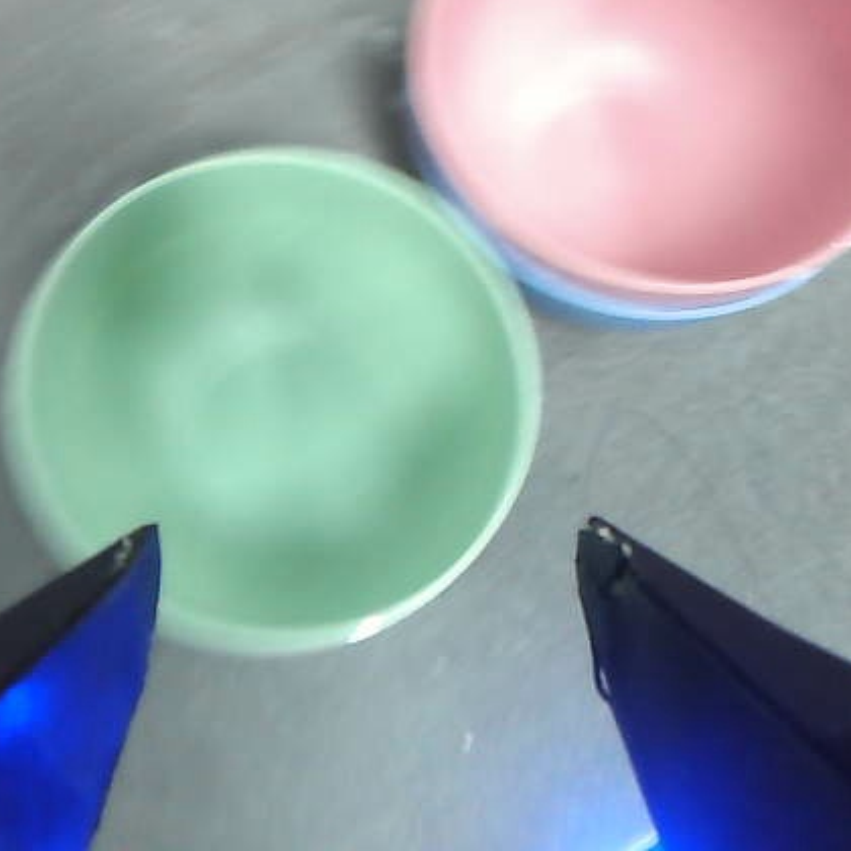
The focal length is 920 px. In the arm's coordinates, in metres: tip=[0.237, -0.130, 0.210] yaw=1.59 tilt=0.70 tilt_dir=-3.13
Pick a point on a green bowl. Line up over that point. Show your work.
Green bowl: pixel (268, 363)
Going straight down, the gripper lands at: (373, 655)
Error right in the image ≈ -0.037 m
Error up in the image ≈ 0.102 m
Image right, in the arm's axes = (cos(yaw), sin(yaw)) = (cos(1.59), sin(1.59)) = (-0.019, 1.000)
Image up, in the arm's axes = (-sin(yaw), cos(yaw)) = (-1.000, -0.019)
Move = error right * image right + error up * image up = -0.037 * (-0.019, 1.000) + 0.102 * (-1.000, -0.019) = (-0.101, -0.039) m
Goal = tip + move = (0.237, -0.130) + (-0.101, -0.039) = (0.136, -0.169) m
Distance to move = sqrt((-0.101)^2 + (-0.039)^2) = 0.108 m
Lined up already (within 0.02 m)? 0.108 >= 0.02, so no
